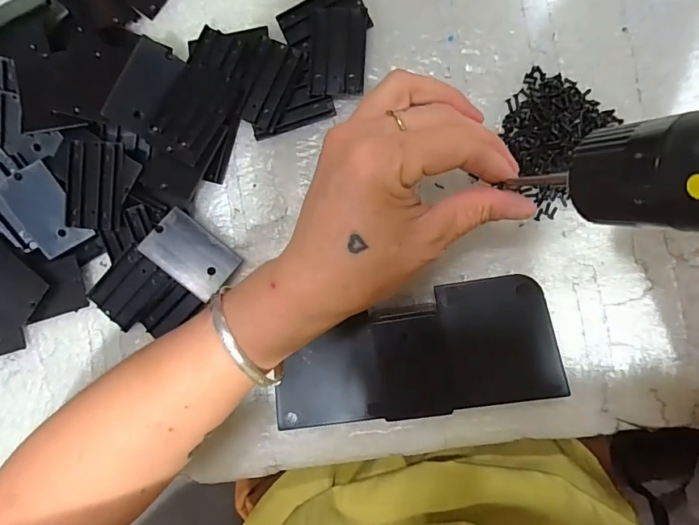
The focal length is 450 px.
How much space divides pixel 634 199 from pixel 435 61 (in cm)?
18.9

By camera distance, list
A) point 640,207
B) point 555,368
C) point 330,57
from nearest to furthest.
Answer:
point 640,207 → point 555,368 → point 330,57

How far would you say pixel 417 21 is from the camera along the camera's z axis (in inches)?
11.29

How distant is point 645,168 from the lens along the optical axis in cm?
13.0

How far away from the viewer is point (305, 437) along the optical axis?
0.286 meters

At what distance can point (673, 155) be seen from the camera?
0.402 ft

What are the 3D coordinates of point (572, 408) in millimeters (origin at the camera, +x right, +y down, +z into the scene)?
(133, 87, 269)

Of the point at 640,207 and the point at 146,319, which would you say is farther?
the point at 146,319

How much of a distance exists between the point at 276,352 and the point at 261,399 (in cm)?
10.0

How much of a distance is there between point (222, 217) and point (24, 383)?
0.181 metres

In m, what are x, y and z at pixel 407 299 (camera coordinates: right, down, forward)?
(0.037, 0.024, 0.288)

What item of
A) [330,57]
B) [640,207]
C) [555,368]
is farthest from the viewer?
[330,57]

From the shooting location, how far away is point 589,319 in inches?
10.48

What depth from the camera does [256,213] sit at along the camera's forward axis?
11.68 inches

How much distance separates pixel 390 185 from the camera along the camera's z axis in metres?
0.174

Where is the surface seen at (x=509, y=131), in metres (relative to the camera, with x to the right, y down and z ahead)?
(0.098, -0.080, 0.277)

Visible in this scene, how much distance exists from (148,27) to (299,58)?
0.371 ft

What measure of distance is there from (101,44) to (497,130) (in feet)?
0.853

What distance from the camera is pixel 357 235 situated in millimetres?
183

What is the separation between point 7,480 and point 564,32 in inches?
15.27

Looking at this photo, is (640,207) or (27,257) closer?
(640,207)

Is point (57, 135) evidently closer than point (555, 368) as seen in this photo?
No

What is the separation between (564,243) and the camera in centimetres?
27.3
